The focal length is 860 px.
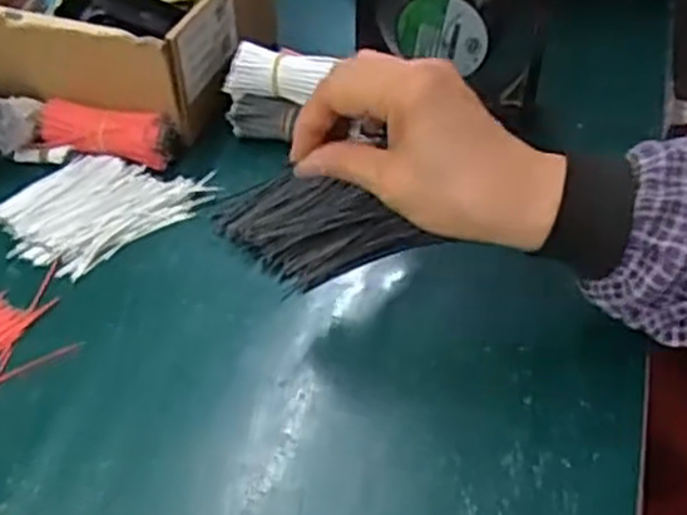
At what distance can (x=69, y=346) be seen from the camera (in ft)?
1.477

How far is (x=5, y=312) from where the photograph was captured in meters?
0.465

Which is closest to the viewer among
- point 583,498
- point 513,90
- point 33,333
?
point 583,498

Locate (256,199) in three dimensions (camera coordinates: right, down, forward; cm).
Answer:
(-5.5, -3.6, 53.4)

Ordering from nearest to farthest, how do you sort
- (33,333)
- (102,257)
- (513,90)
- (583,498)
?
(583,498) → (33,333) → (102,257) → (513,90)

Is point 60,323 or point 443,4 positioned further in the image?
point 443,4

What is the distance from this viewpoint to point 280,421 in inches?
16.10

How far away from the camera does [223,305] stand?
476 mm

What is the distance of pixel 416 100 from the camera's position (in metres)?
0.389

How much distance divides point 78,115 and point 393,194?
0.897 ft

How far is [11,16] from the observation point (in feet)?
1.873

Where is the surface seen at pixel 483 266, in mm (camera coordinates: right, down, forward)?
(77, 5, 483)

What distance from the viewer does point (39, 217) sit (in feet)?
1.701

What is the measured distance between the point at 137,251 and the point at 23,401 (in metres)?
0.123

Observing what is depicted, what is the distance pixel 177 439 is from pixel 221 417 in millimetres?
24

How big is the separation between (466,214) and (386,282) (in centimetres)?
9.4

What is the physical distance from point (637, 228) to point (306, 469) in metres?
0.181

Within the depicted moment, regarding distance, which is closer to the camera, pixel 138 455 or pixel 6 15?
pixel 138 455

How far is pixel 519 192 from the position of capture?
39.5cm

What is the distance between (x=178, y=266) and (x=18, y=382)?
0.114 m

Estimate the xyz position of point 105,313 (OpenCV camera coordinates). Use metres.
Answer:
(-0.132, 0.031, 0.467)

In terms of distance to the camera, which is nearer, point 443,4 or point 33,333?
point 33,333

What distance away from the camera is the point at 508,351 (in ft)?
1.446
